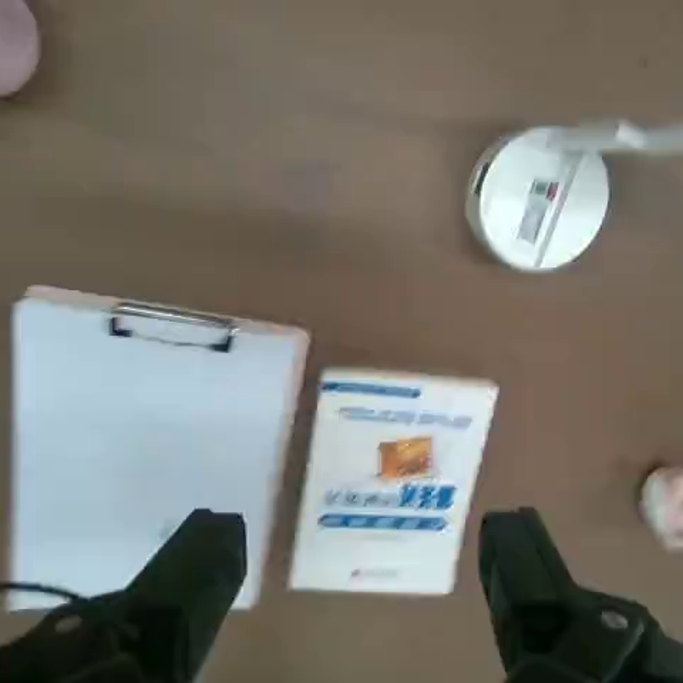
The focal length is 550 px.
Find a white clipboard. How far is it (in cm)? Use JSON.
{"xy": [155, 411], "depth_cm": 47.5}
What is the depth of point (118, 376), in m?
0.457
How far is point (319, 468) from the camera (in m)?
0.524
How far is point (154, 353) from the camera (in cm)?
45.7
